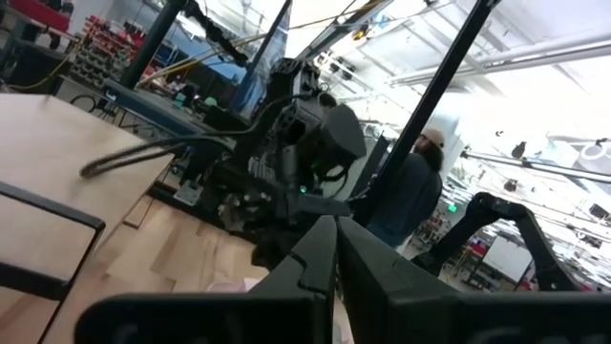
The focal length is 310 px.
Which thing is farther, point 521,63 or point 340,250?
point 521,63

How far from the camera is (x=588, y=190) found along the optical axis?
294.4 cm

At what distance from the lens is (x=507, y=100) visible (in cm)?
280.2

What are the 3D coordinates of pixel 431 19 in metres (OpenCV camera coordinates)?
(1.018, -1.275, 2.521)

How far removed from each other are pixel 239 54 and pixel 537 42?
2.230 metres

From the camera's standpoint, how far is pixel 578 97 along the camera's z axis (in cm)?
225.5

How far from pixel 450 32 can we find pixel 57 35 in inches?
122.51

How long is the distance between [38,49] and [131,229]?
8.833ft

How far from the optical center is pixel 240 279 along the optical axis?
0.457m

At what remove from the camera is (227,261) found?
48.4 centimetres

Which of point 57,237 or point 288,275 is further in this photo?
point 57,237

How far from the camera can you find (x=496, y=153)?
3.128m

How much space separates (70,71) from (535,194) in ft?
14.417

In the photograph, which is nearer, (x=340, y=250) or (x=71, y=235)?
(x=340, y=250)

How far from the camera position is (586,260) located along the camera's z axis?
295.4 cm

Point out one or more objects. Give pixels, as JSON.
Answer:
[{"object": "person", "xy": [406, 195]}]

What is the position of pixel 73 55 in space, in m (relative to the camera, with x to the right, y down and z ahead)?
(-1.860, -0.941, 2.419)

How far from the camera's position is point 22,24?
222.8 centimetres
